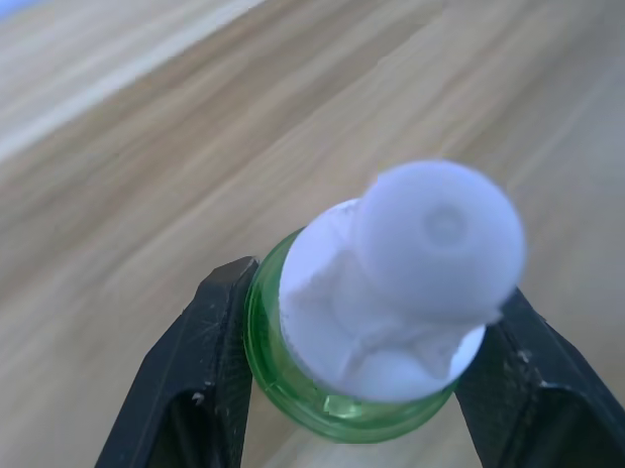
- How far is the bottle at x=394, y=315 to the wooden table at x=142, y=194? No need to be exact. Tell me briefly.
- Straight line: 142 millimeters.
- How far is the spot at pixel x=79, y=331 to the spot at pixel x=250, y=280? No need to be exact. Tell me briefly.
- Straight line: 101 millimeters.
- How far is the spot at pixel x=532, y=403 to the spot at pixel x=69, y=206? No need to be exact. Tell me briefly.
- Straight line: 171 millimeters.
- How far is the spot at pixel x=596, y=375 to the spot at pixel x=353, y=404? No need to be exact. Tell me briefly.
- Straight line: 39 millimeters.
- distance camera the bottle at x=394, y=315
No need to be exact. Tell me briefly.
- About 57 millimeters.
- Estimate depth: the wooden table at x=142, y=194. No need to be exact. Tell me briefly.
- The wooden table at x=142, y=194 sits about 168 millimeters away.
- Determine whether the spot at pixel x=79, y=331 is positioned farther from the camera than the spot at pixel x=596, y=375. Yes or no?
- yes
